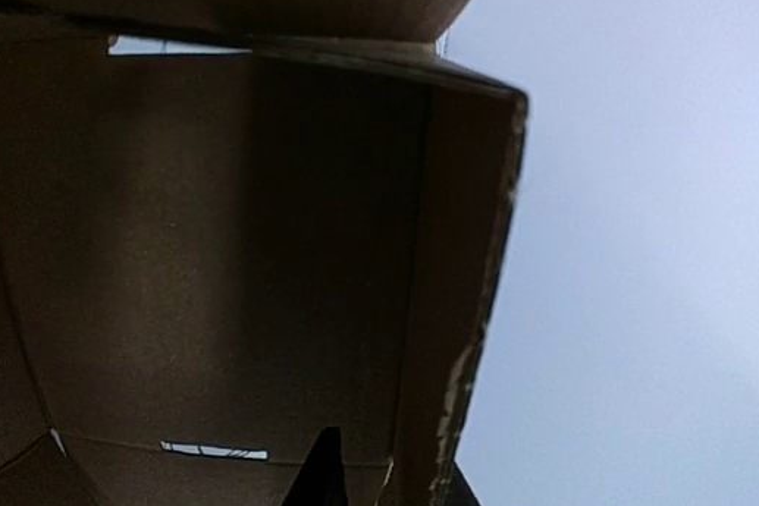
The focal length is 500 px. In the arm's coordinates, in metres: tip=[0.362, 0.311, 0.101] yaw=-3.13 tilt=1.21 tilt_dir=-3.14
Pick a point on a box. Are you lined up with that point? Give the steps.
Box: at (182, 264)
Spot straight below the gripper: (41, 313)
Error right in the image ≈ 0.022 m
Error up in the image ≈ 0.019 m
Image right, in the arm's axes = (cos(yaw), sin(yaw)) = (cos(-3.13), sin(-3.13)) = (-1.000, -0.012)
Image up, in the arm's axes = (-sin(yaw), cos(yaw)) = (0.012, -1.000)
Move = error right · image right + error up · image up = 0.022 · (-1.000, -0.012) + 0.019 · (0.012, -1.000) = (-0.022, -0.019) m
New position = tip + move = (0.362, 0.311) + (-0.022, -0.019) = (0.340, 0.292) m
Length of the move = √((-0.022)² + (-0.019)²) = 0.029 m
Lined up (within 0.02 m)? 0.029 ≥ 0.02, so no
